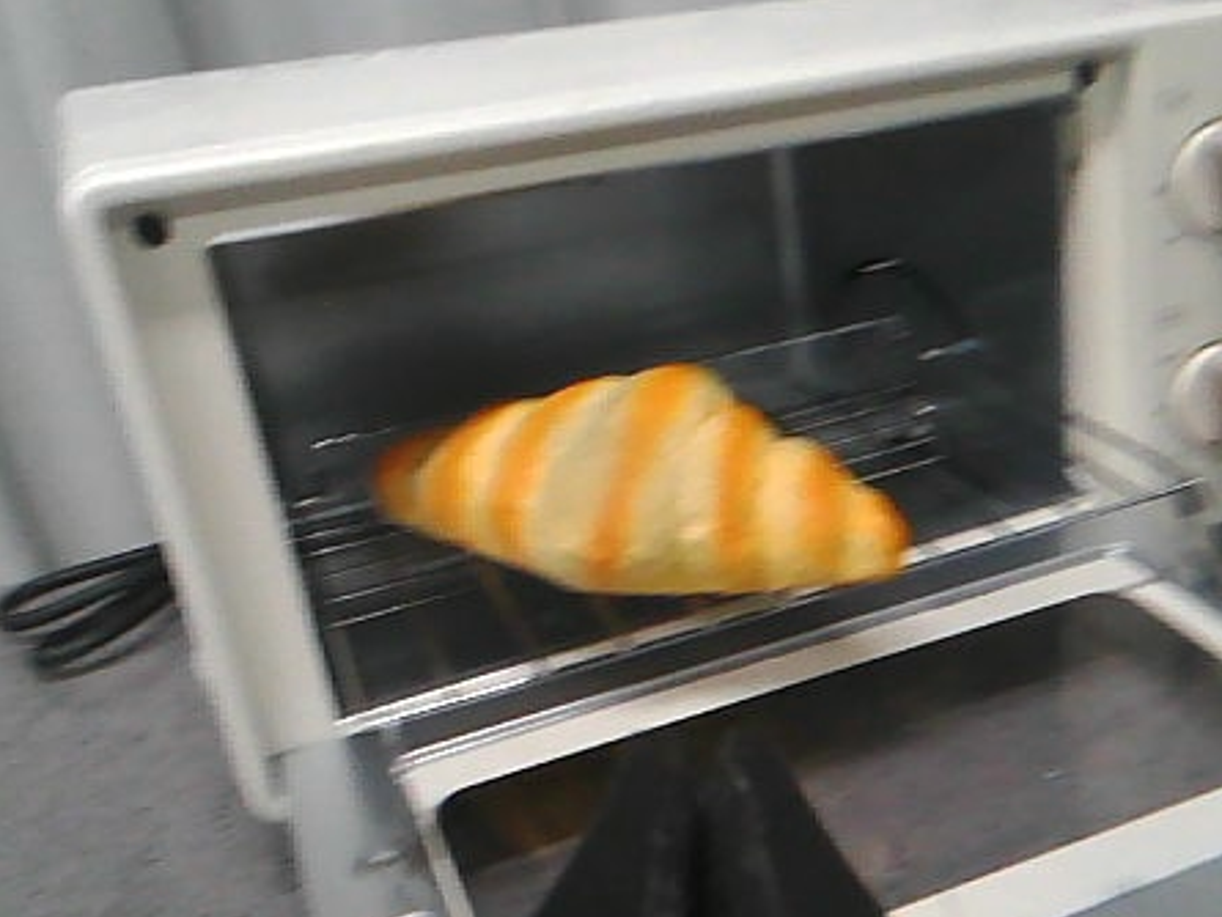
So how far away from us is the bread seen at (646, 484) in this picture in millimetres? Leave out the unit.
333
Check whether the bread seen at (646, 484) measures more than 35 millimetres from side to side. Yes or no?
Yes.
